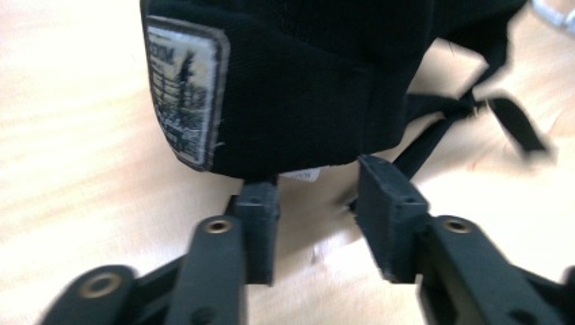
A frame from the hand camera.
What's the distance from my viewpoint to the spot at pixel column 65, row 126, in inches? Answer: about 6.8in
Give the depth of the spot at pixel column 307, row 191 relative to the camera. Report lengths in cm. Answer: about 16.3cm
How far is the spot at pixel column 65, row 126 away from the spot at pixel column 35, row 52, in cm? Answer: about 7.7cm
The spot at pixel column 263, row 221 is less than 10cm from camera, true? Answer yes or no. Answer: yes
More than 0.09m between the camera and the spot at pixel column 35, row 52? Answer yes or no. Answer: yes
